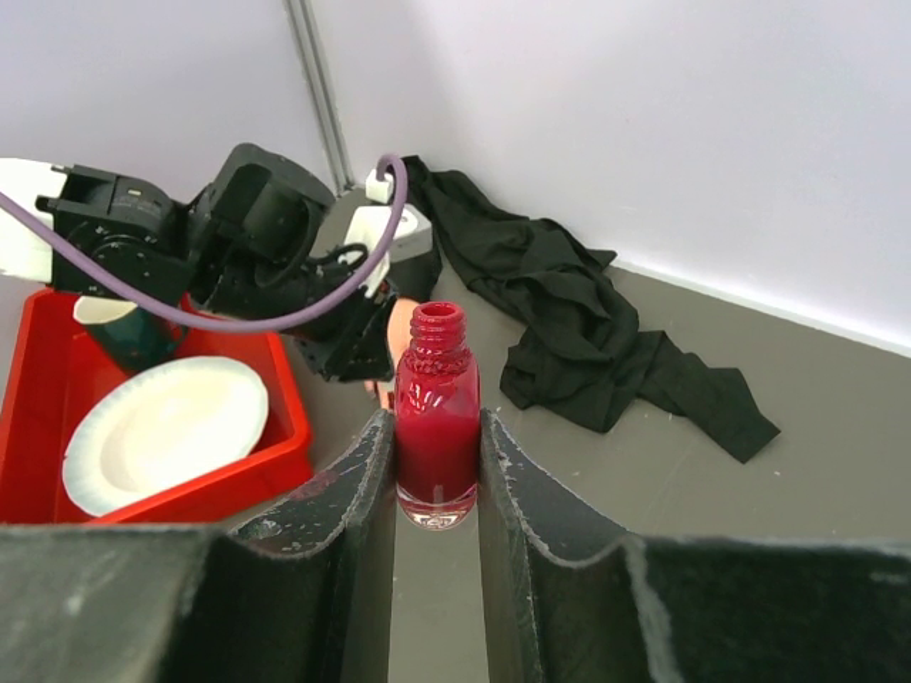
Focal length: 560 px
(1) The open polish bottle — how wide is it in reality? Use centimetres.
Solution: 1.9
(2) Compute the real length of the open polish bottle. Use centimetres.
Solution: 5.5
